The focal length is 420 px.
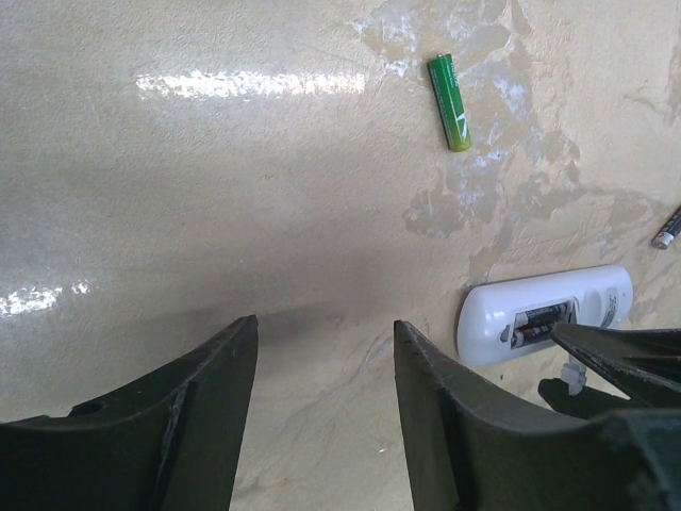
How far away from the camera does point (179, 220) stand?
15.5 centimetres

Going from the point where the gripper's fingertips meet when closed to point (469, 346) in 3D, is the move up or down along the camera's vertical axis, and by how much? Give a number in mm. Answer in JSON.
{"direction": "down", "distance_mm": 23}

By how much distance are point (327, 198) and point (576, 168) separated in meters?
0.163

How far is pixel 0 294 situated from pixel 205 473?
100mm

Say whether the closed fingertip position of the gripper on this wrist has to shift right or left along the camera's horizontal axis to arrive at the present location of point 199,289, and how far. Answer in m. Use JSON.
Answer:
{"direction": "left", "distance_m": 0.051}

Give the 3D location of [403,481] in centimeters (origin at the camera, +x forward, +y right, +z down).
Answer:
(24.1, 3.3, 13.0)

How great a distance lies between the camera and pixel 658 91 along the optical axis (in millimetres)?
264

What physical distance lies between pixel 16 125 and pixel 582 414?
0.252 m

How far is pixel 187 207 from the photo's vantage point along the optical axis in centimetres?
15.6

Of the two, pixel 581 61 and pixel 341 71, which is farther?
pixel 581 61

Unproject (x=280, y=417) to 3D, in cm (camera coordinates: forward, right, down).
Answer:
(19.4, -3.1, 7.5)

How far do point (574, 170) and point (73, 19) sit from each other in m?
0.251

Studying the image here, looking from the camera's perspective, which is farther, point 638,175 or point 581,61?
point 638,175

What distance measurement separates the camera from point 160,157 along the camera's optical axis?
5.82 inches

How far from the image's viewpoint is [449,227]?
0.213 m

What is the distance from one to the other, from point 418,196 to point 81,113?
0.140m

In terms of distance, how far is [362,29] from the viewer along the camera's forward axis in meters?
0.170

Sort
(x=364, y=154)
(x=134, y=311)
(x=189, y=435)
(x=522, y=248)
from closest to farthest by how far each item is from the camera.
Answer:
(x=189, y=435) < (x=134, y=311) < (x=364, y=154) < (x=522, y=248)

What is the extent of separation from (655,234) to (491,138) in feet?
0.595

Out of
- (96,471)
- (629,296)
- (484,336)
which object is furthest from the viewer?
(629,296)

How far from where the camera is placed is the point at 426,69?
0.613ft

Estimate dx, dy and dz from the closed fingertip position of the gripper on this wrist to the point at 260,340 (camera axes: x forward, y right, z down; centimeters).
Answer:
(3.3, -3.0, 1.1)

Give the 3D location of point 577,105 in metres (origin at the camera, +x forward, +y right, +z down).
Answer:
(0.235, 0.131, -0.087)

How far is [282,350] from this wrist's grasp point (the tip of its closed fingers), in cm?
4.7

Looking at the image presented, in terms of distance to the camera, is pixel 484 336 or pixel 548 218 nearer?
pixel 484 336

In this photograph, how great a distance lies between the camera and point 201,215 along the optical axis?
0.520ft

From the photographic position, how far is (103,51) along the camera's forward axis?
5.26 inches
